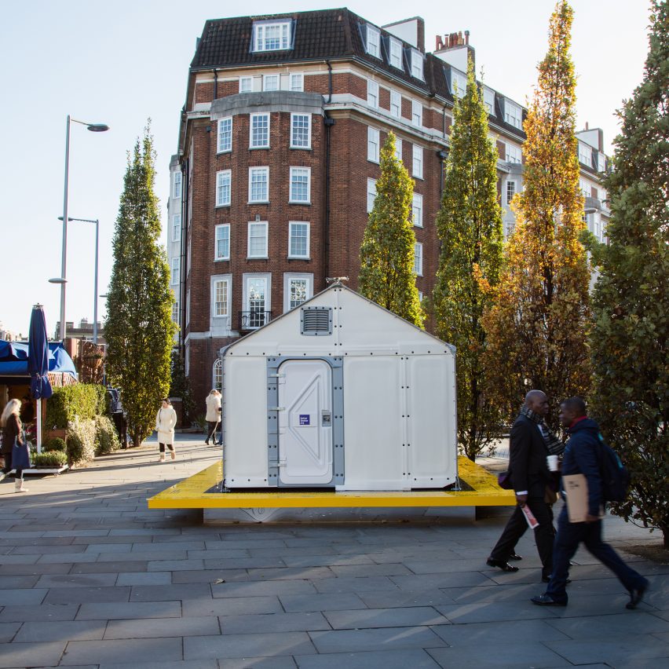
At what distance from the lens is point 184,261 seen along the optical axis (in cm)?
4625

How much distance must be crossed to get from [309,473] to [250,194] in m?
31.0

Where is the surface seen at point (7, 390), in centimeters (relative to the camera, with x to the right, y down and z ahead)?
(-765, 131, 1920)

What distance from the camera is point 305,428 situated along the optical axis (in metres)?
11.1

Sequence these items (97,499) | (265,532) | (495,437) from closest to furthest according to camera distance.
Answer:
(265,532) < (97,499) < (495,437)

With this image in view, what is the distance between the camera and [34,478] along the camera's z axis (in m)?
16.2

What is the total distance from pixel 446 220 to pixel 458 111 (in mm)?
2348

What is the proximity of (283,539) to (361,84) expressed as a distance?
3573 cm

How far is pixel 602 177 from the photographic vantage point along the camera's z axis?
31.8ft

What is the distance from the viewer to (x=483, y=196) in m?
17.0

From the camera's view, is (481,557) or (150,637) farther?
(481,557)

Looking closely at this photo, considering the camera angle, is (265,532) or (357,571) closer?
(357,571)

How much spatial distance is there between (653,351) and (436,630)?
3.99 m

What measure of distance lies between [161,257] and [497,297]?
47.1 feet

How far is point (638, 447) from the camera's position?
28.6ft

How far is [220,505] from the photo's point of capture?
34.7 ft

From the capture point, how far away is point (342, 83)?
41.4 meters

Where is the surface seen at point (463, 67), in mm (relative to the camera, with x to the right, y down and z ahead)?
(8304, -17188, 52750)

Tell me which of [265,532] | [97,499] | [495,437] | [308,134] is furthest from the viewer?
[308,134]

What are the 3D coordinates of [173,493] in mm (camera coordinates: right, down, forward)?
(-2180, 2159, 11141)

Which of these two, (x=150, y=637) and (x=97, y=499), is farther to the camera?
(x=97, y=499)

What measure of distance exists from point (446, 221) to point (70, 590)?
1193 cm

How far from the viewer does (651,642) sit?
5.80 metres
